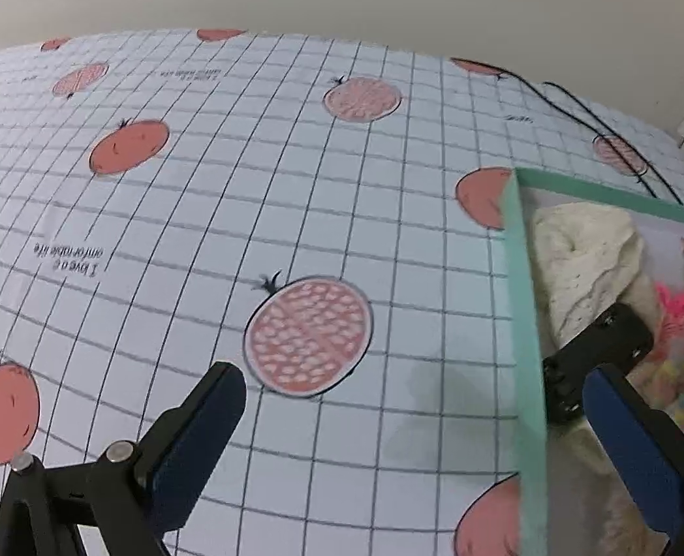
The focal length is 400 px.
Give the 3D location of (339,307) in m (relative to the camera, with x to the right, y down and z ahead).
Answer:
(-0.002, 0.016, 0.217)

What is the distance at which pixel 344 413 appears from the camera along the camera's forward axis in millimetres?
187

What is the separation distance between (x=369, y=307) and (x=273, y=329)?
2.09 inches

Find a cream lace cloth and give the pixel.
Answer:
[584,261]

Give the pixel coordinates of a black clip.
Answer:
(600,355)

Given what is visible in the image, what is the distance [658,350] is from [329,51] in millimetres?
391

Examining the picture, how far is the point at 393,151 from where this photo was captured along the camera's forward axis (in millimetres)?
286

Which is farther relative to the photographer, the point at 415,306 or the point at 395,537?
the point at 415,306

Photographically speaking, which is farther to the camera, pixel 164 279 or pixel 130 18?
pixel 130 18

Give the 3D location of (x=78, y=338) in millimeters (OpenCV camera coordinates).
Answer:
(-156, 37, 197)

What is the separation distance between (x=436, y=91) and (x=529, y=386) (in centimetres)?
28.1

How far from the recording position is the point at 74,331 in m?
0.199

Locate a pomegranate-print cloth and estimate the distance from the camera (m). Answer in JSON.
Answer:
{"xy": [186, 261], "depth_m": 0.228}

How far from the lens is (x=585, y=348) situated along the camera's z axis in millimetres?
173

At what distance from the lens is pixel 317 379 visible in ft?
0.642

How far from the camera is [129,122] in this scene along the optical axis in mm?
296

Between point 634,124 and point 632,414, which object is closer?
point 632,414

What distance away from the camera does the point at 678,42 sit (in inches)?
12.32

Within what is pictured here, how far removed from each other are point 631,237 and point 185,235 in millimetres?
269

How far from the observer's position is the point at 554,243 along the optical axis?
0.708 feet
